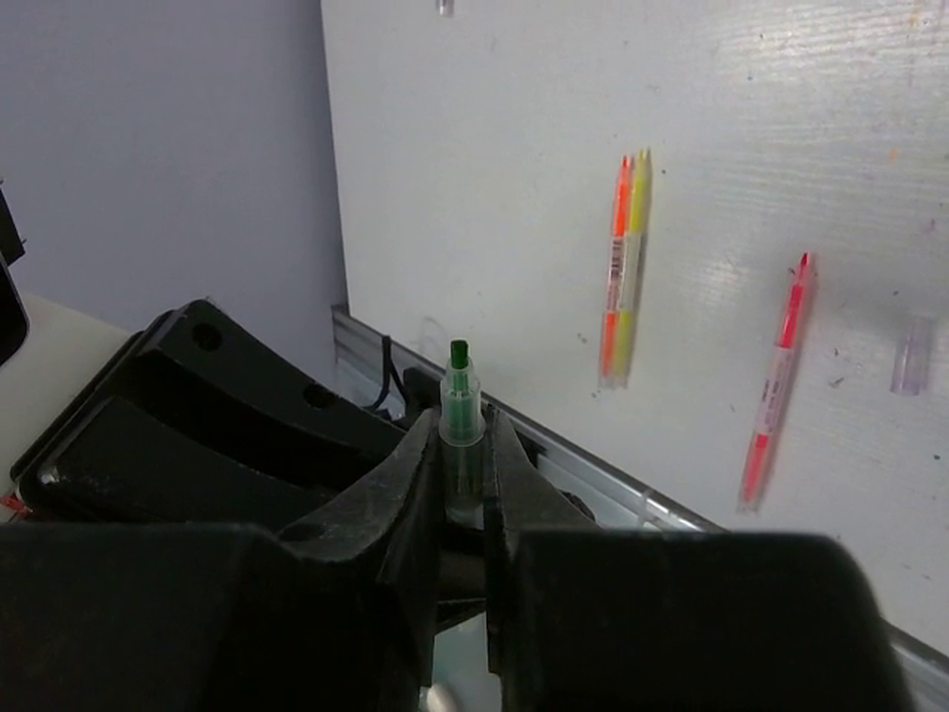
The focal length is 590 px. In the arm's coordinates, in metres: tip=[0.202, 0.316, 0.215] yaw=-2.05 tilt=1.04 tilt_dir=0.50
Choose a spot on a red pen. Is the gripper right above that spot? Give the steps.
Red pen: pixel (759, 459)
Where the gripper would land: (853, 298)
Gap right in the picture ≈ -0.027 m
Gap up in the picture ≈ -0.095 m
Picture right, in the arm's axes = (cos(yaw), sin(yaw)) = (cos(-2.05), sin(-2.05)) = (-0.461, -0.887)
Picture up, in the arm's axes = (-sin(yaw), cos(yaw)) = (0.887, -0.461)
Move = gap right · picture right + gap up · picture up = -0.027 · (-0.461, -0.887) + (-0.095) · (0.887, -0.461) = (-0.072, 0.068) m
Goal = tip + move = (0.202, 0.316) + (-0.072, 0.068) = (0.130, 0.384) m
Length of the move = √((-0.072)² + 0.068²) = 0.099 m
Lined up (within 0.02 m)? 0.099 ≥ 0.02, so no
